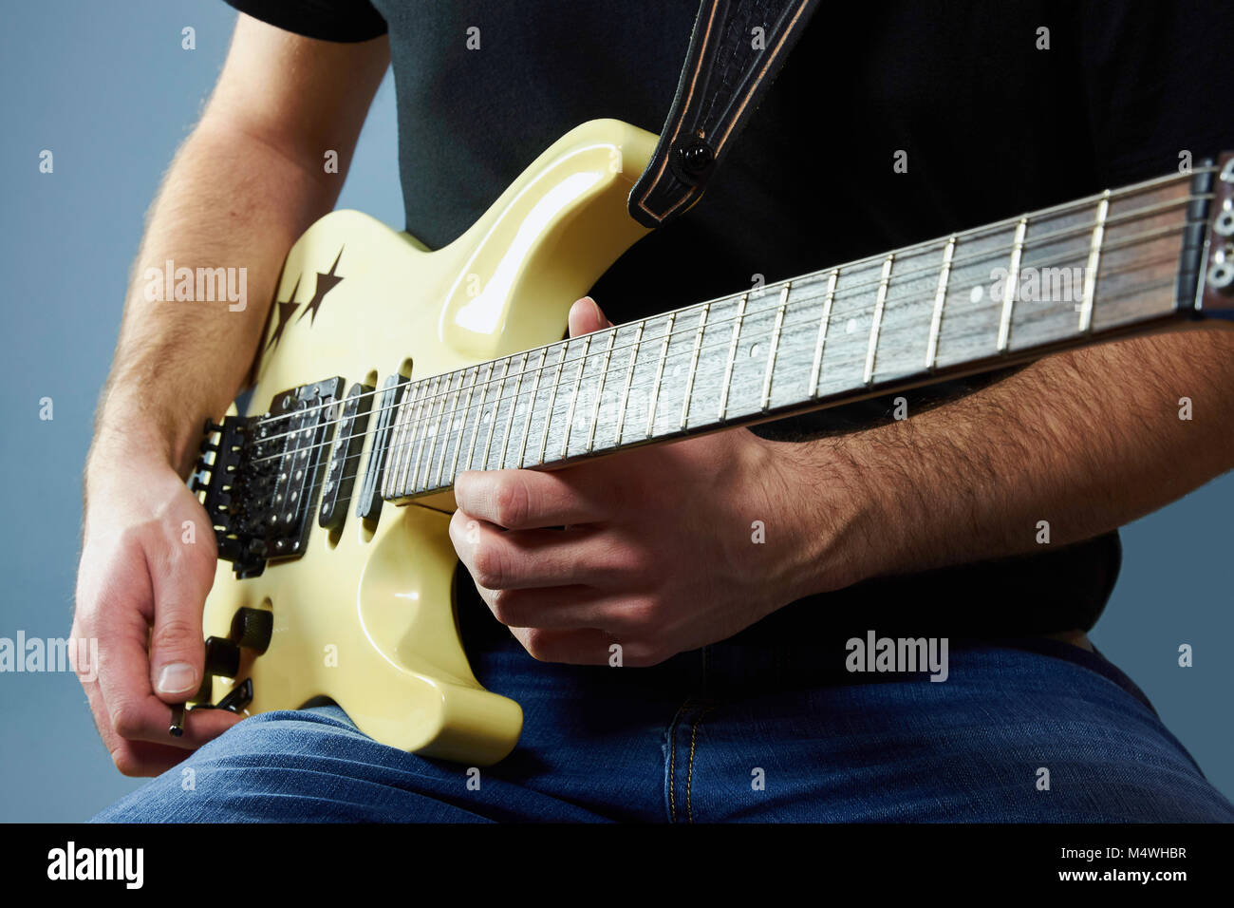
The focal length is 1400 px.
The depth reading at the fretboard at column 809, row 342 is 76 centimetres.
